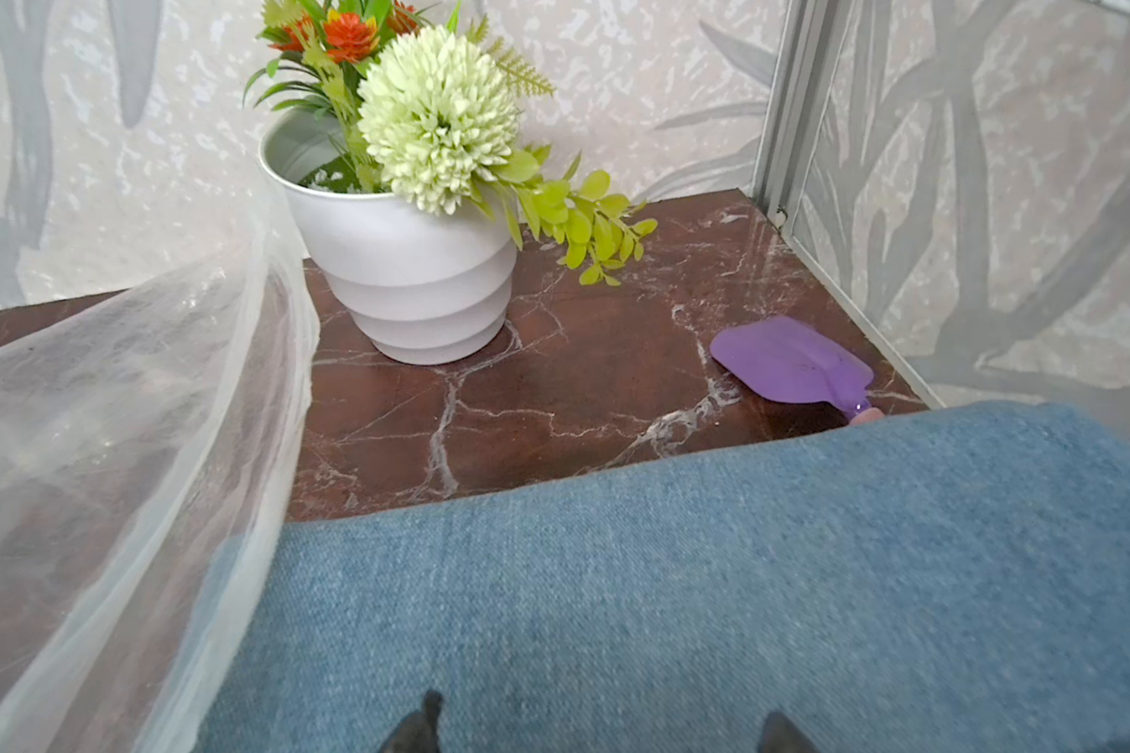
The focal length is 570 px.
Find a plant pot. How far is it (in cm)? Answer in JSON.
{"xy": [415, 269], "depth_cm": 28.1}
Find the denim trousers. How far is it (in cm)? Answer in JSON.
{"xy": [1019, 625], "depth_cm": 11.8}
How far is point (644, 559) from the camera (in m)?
0.141
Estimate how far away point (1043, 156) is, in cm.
29.5
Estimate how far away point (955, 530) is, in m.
0.138
